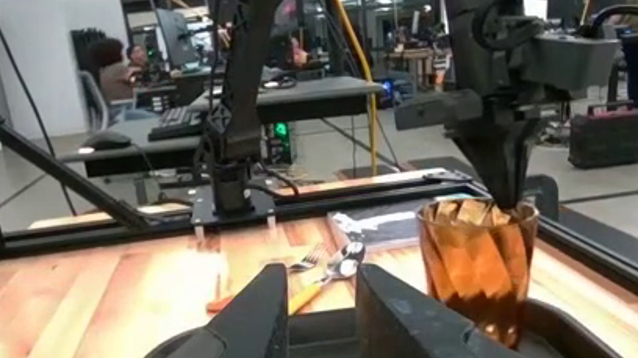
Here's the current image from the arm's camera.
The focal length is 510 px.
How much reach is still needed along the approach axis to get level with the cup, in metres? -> ~0.229 meters
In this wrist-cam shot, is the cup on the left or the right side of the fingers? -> Right
